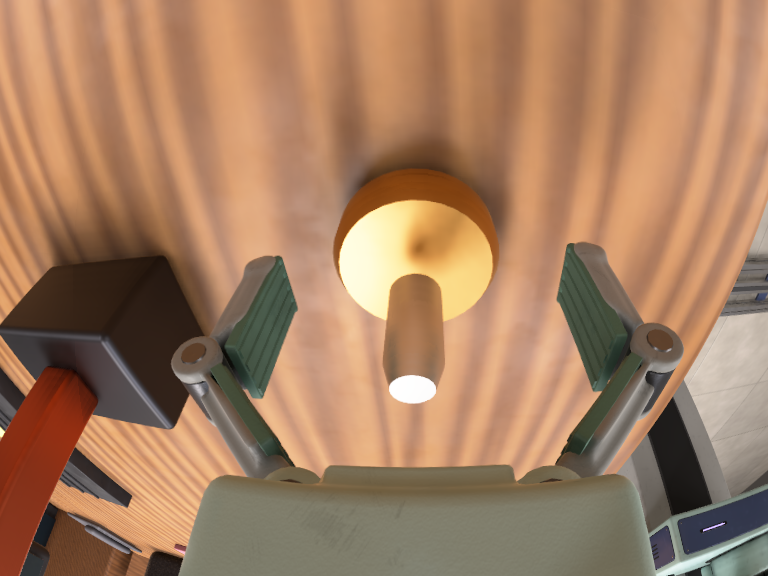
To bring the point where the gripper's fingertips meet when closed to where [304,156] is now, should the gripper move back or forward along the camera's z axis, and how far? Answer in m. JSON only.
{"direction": "forward", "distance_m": 0.029}

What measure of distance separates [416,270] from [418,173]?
0.131 ft

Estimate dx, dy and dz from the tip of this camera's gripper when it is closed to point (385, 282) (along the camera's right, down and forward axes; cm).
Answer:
(-1.3, 0.2, 3.3)

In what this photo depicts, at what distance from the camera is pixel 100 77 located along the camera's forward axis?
0.139 metres

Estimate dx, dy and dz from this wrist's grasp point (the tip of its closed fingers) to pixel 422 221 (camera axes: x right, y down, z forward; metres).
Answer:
(0.001, -0.021, 0.013)

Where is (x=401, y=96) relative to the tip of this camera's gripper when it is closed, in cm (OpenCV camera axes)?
(-0.7, -7.2, 1.0)

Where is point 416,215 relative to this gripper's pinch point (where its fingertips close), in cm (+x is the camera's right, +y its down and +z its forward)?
(-0.2, -2.3, 1.2)

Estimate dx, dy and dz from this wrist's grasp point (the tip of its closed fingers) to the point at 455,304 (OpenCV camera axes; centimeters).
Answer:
(1.8, 1.2, 3.8)

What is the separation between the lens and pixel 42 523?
139.7cm

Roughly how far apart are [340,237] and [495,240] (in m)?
0.063

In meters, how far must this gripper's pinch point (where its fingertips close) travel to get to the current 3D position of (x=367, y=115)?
0.072

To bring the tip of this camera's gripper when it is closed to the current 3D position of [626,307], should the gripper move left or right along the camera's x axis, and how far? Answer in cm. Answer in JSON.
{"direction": "right", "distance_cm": 5.2}

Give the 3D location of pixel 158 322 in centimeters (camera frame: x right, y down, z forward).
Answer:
(-12.4, 1.9, 19.2)

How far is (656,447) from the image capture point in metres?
0.777

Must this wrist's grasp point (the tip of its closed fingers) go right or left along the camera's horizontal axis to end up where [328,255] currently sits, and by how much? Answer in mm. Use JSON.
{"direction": "left", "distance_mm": 42}

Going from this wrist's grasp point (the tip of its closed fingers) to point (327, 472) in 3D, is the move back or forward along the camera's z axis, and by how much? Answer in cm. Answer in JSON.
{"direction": "back", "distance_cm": 7.5}

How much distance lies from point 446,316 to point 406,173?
6.6 centimetres

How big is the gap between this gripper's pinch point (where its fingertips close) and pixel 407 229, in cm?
2.5

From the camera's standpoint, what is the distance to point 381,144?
160 mm

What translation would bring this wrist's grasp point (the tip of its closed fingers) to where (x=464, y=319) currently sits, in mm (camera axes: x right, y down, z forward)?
(31, 22, 82)
